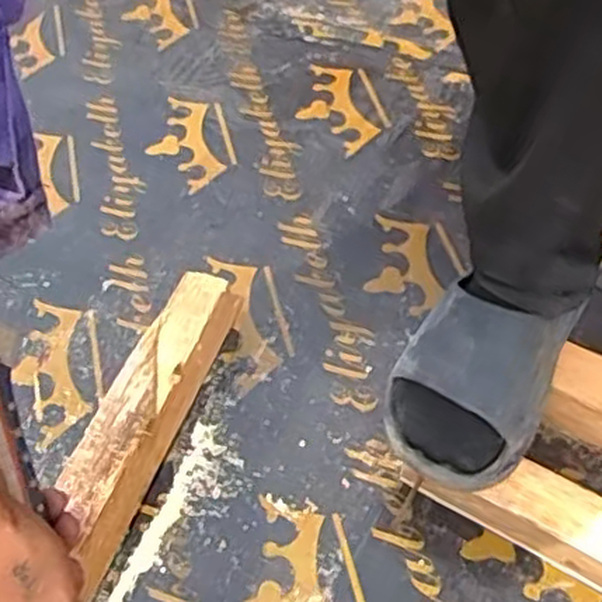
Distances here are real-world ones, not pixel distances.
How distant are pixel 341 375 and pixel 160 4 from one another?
651 millimetres

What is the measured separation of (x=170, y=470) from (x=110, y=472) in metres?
0.077

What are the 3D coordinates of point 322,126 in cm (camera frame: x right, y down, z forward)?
(2.3, -19.6, 93.3)

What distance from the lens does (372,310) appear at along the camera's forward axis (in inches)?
29.85

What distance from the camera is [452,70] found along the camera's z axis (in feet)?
3.189

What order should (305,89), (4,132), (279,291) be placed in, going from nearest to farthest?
(4,132)
(279,291)
(305,89)

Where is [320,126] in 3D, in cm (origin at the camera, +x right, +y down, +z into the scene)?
(2.2, -19.6, 93.2)

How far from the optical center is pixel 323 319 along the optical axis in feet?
2.488

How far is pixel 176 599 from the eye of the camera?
59.7 cm

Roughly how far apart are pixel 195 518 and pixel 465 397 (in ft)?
0.779

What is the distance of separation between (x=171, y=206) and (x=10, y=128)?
23.61 inches

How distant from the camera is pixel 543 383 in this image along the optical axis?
1.944 ft

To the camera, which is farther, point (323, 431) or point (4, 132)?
point (323, 431)

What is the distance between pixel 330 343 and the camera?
29.19 inches

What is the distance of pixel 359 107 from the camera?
0.949m

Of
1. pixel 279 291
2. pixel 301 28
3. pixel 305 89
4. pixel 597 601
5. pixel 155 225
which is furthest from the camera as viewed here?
pixel 301 28

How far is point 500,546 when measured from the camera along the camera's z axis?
1.963 feet

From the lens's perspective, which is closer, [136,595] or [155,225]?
[136,595]

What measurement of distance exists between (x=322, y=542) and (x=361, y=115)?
20.25 inches

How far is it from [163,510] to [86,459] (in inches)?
3.18

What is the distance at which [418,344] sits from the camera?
0.611m

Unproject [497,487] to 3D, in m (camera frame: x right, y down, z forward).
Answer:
(0.143, 0.136, 0.578)

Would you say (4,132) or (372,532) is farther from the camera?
(372,532)
